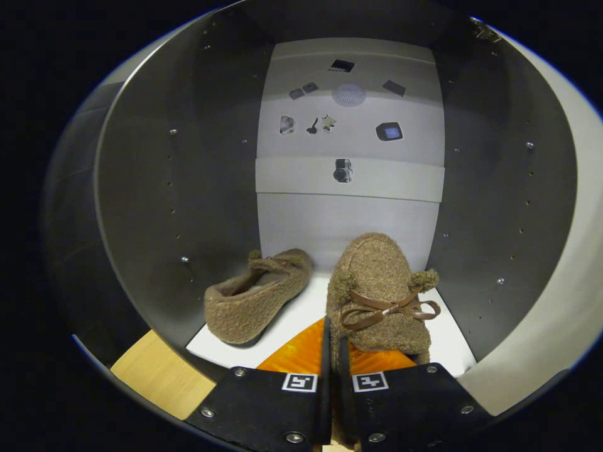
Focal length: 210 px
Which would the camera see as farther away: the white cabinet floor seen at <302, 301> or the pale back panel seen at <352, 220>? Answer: The pale back panel is the farther one.
